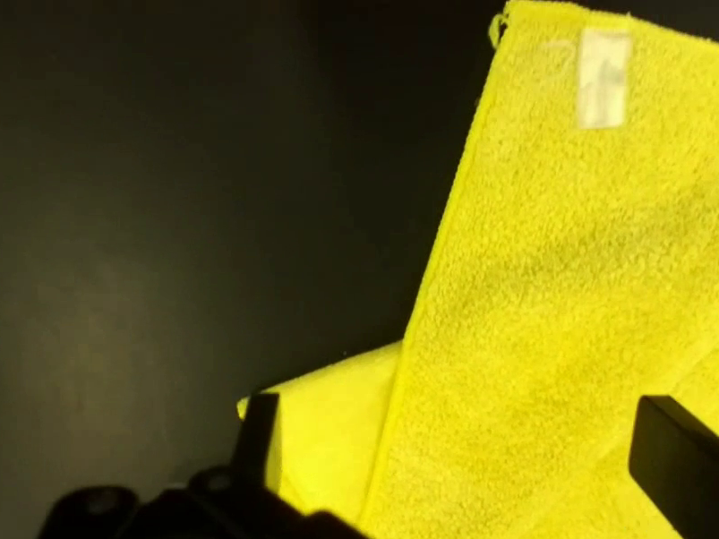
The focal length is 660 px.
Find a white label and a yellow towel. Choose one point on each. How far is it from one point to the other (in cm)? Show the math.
White label: pixel (603, 80), depth: about 26.9 cm
Yellow towel: pixel (637, 269), depth: about 27.6 cm
Gap in the image plane: about 7.9 cm
Depth gap = 27.6 - 26.9 = 0.7 cm
Total distance = sqrt(gap in the image plane^2 + depth gap^2) = sqrt(7.9^2 + 0.7^2) = 7.9 cm
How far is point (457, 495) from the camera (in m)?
0.311
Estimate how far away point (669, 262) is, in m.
0.273
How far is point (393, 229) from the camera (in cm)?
30.1
